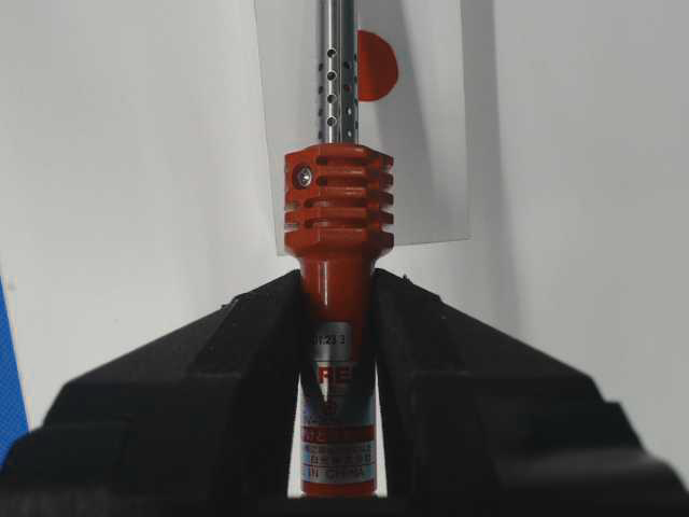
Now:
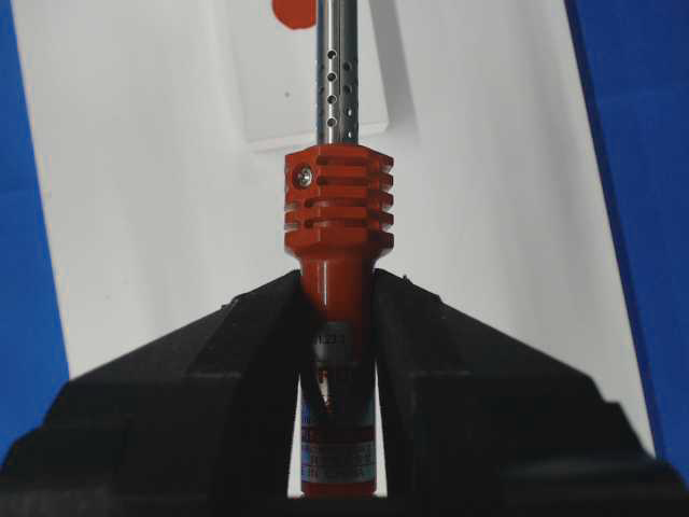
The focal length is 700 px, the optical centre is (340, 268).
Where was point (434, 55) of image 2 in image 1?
[538, 128]
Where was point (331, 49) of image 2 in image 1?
moved
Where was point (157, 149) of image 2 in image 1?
[156, 233]
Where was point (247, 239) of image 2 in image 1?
hidden
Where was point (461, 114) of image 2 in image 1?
[562, 213]
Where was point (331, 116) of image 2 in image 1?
moved
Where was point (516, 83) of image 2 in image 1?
[641, 174]
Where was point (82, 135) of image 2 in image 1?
[55, 207]
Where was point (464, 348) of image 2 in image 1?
on the gripper
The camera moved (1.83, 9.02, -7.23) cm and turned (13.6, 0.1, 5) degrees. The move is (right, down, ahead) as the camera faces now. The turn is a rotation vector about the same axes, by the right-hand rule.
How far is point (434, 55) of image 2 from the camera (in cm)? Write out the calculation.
Same point in image 1: (538, 128)
Lens distortion: small
Corrected for the turn = (538, 128) rotated by (-13.6, -0.1, -5) degrees = (527, 280)
Disparity in y = 280 − 55 = 225 px
Pixels from centre = 280 − 268 = 12 px
Depth = (focal length × move down − pixels from centre × move ahead) / disparity = (700 × 9.02 − 12 × (-7.23)) / 225 = (6314 − (-86.76)) / 225 = 6400.76 / 225 = 28.4 cm
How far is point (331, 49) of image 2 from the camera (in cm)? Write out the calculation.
Same point in image 1: it moved, so can't triangulate
Depth by eye ≈ 15.5 cm
